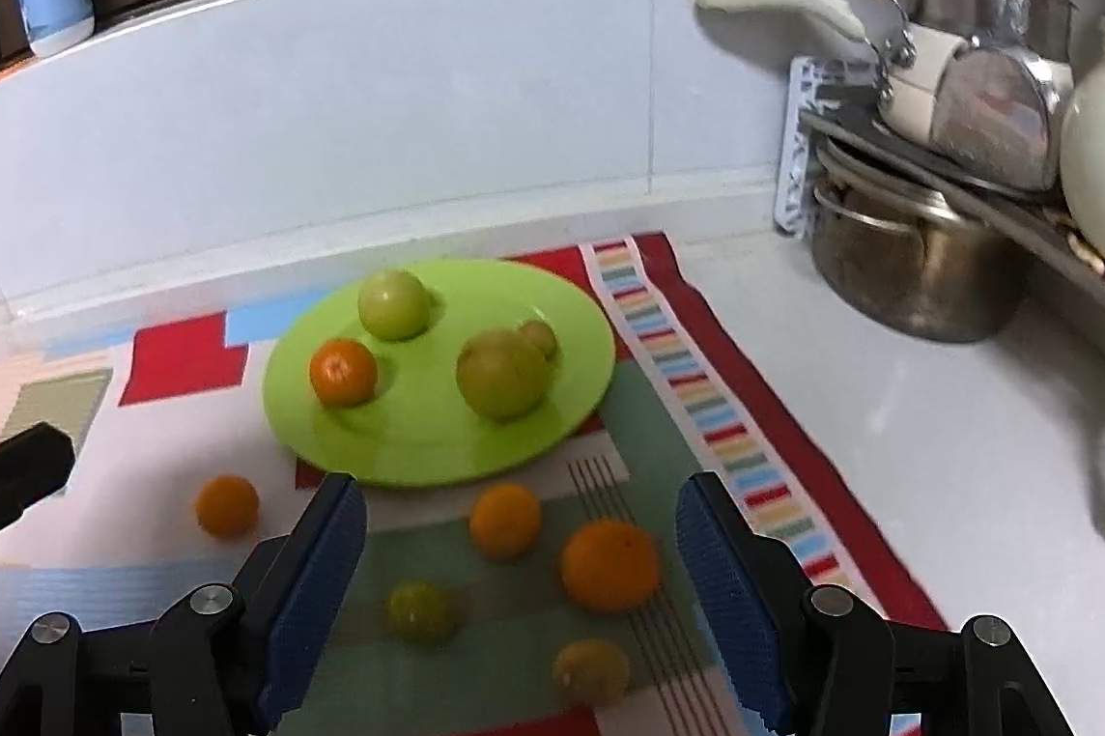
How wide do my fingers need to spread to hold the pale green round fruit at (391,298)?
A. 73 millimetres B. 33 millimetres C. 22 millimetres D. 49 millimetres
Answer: D
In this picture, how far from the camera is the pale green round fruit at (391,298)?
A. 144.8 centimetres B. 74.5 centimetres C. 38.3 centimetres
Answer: C
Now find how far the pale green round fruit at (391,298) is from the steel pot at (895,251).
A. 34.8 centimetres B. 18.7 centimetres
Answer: A
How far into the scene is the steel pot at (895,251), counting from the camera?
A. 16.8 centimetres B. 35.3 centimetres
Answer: B
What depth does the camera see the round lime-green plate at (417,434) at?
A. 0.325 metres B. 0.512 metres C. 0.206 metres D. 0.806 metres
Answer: A
